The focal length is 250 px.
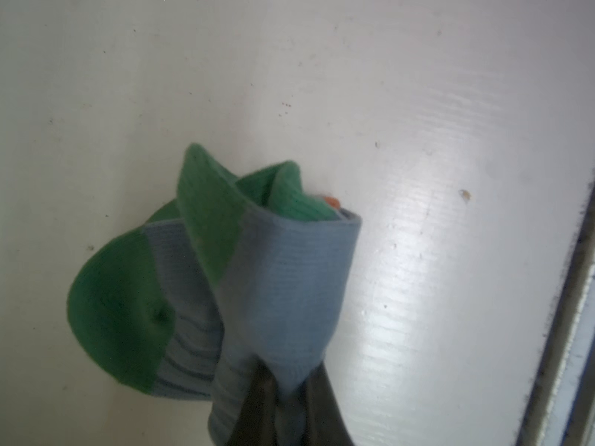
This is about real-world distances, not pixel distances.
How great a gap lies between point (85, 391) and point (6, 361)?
0.159ft

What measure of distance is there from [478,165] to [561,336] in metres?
0.08

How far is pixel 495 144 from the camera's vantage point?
0.11 m

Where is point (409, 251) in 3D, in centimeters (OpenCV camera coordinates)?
(5.1, 1.2, 11.5)

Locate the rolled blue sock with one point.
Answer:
[282, 270]

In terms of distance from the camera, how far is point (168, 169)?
0.398 ft

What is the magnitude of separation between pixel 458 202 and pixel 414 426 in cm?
10.0

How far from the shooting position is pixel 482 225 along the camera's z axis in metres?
0.11

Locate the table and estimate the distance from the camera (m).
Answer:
(436,154), 0.113 m

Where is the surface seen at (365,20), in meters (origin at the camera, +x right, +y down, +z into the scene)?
(0.030, -0.085, 0.112)

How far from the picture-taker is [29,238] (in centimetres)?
12.7

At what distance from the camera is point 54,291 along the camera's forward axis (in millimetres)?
128

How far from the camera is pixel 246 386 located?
7.8cm

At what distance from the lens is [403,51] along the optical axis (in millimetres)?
112

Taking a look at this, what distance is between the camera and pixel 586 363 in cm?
11.1

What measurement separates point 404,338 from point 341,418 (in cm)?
6.6
